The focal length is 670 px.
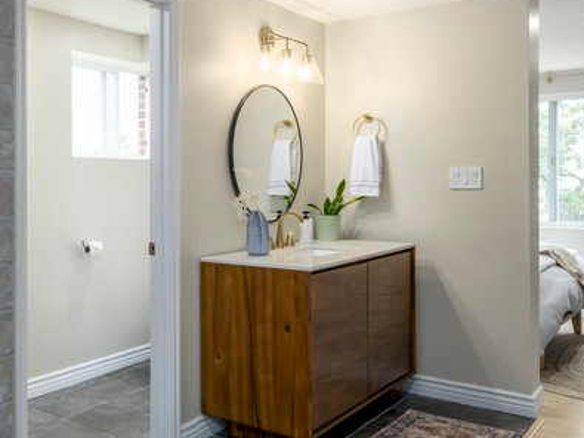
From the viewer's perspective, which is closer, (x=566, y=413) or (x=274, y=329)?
(x=274, y=329)

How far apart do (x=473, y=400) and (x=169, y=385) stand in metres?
1.83

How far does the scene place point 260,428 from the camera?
3.12 metres

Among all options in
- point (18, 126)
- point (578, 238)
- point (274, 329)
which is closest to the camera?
point (18, 126)

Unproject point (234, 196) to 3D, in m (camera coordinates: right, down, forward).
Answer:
(-0.31, -0.12, 3.46)

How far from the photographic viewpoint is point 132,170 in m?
4.42

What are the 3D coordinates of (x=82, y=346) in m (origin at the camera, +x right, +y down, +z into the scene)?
(-1.31, 0.80, 4.04)

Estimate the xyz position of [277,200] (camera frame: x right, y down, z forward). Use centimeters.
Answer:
(-11, -10, 385)

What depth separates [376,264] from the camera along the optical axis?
3637 millimetres

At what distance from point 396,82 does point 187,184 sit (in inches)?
65.1

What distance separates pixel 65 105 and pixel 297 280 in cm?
190

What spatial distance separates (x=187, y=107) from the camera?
310 centimetres

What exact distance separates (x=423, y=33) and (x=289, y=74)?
83 centimetres

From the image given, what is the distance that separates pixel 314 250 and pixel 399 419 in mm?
980

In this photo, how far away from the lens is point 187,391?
3151mm

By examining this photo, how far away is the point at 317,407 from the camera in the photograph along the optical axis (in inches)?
121

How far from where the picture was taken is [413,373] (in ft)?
13.7

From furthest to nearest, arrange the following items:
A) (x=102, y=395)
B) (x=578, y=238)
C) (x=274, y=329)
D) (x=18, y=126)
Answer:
(x=578, y=238) > (x=102, y=395) > (x=274, y=329) > (x=18, y=126)

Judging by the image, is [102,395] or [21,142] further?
[102,395]

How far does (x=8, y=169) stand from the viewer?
2.09m

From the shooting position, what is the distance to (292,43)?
3.93 meters

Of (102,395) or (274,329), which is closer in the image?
(274,329)

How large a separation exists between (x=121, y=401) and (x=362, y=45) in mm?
2547
